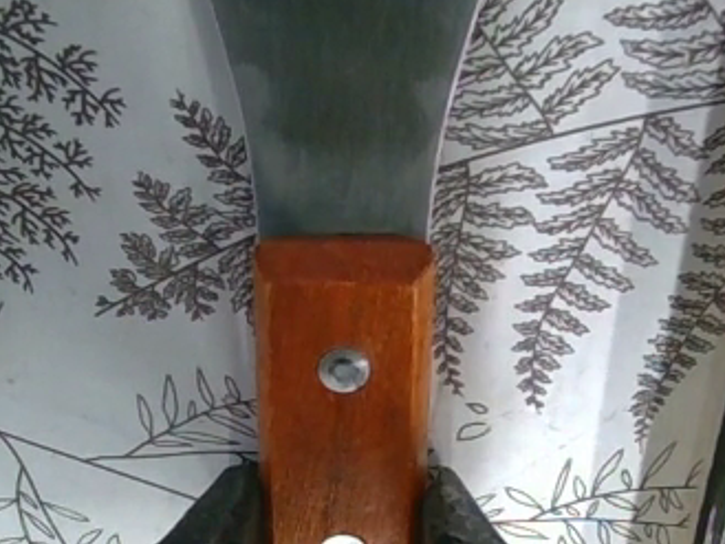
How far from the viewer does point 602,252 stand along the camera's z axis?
0.130 metres

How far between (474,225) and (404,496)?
38 millimetres

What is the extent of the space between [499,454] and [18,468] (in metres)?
0.075

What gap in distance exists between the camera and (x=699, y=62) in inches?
4.68

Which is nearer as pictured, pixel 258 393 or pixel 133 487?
pixel 258 393

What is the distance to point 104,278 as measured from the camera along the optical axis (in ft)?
0.428

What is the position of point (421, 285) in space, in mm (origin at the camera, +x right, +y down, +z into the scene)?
(7, 2, 119)

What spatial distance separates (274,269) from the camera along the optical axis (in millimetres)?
119

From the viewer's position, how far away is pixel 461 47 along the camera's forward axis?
0.374 feet

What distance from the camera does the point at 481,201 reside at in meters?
0.126

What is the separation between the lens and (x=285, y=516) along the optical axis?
13.0 centimetres

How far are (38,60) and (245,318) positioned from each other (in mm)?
43

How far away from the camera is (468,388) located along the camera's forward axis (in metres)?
0.140

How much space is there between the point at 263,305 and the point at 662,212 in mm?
54

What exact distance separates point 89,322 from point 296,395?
0.033m

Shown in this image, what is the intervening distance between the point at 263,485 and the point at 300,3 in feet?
0.212

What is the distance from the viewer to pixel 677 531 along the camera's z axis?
154 millimetres

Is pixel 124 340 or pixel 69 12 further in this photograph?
pixel 124 340

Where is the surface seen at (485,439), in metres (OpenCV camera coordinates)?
(0.019, 0.026, 0.144)

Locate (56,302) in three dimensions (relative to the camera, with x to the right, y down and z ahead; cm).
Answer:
(-4.3, 0.5, 13.2)

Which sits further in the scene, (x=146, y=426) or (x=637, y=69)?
(x=146, y=426)
